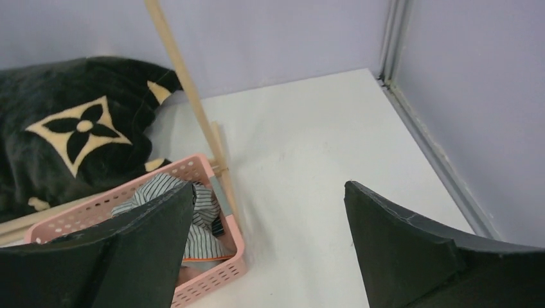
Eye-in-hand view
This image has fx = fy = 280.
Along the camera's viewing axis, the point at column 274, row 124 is 624 mm out.
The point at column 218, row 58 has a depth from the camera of 653 mm.
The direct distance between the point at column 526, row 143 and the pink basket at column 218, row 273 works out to 451 mm.
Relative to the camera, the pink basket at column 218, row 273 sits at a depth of 362 mm.
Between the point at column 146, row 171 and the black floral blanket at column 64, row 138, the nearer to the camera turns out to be the black floral blanket at column 64, row 138.
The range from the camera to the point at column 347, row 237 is 437 mm.
